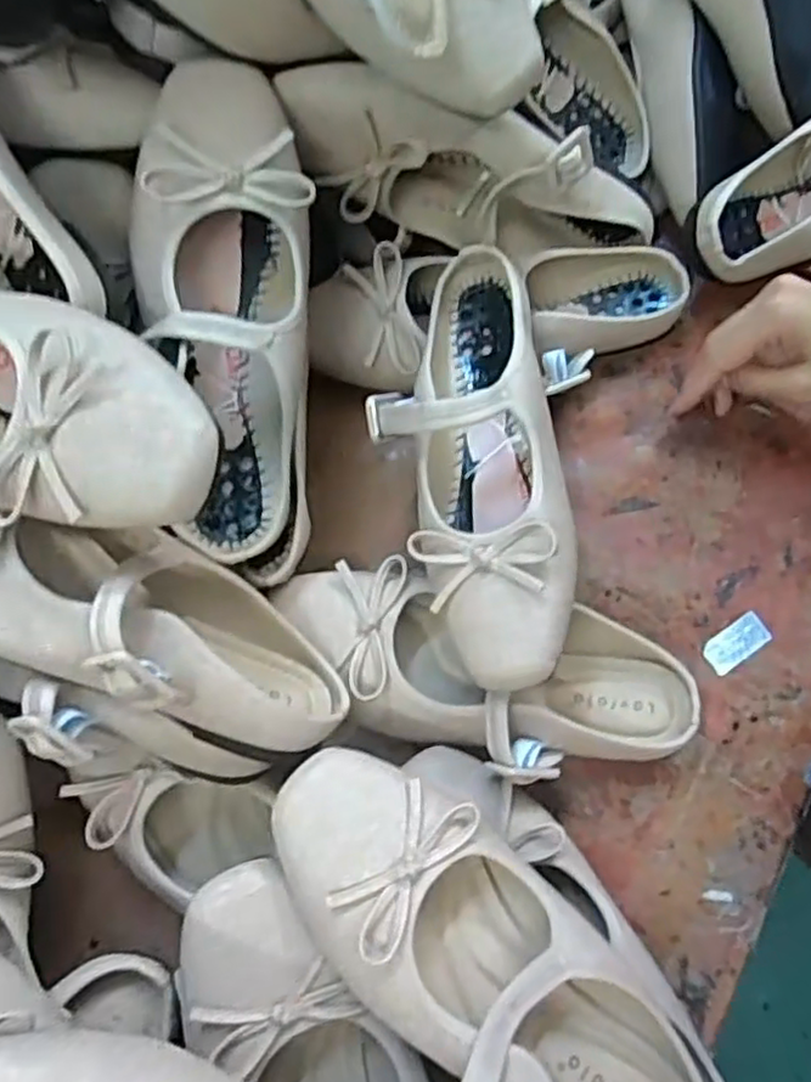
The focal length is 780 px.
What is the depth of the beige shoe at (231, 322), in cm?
40.2
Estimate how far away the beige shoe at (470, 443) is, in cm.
41.6
